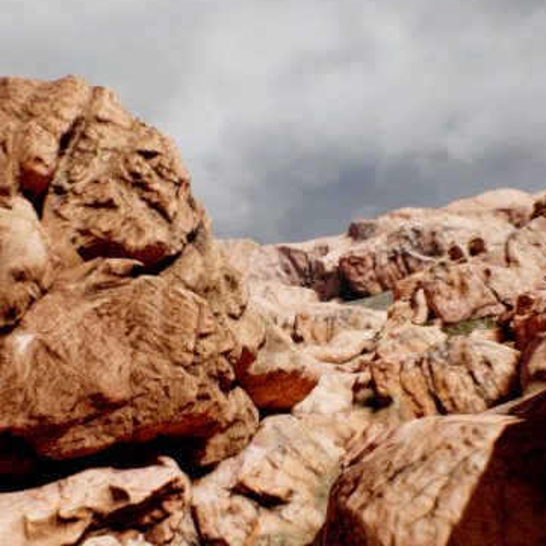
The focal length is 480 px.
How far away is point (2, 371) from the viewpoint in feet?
72.2

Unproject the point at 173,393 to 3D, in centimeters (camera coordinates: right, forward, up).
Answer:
(-524, 2540, -648)

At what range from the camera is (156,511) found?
27.3 metres

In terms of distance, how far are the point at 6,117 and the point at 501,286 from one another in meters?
47.1

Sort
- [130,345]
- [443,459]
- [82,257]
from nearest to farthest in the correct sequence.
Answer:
[443,459] < [130,345] < [82,257]

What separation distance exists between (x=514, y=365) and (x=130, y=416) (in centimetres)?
2999

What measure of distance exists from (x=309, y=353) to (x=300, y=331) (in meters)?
22.2

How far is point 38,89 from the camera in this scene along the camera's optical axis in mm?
31552

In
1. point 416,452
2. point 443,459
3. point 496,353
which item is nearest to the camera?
point 443,459

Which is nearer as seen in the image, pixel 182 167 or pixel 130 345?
pixel 130 345

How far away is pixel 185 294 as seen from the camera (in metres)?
27.8

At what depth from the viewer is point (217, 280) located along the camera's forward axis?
3254 centimetres

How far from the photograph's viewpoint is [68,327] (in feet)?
78.3

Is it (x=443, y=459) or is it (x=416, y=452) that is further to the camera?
(x=416, y=452)

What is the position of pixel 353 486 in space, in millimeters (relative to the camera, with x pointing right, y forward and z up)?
(2235, 12991, -5954)

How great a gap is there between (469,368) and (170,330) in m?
24.4

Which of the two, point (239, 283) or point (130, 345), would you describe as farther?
point (239, 283)

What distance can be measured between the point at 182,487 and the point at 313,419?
12871 millimetres

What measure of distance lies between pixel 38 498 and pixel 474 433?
2064 centimetres

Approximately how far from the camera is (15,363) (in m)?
22.0

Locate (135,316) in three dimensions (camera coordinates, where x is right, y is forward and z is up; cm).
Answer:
(-732, 2604, -244)

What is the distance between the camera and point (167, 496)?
90.5ft

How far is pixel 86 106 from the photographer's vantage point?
31402mm
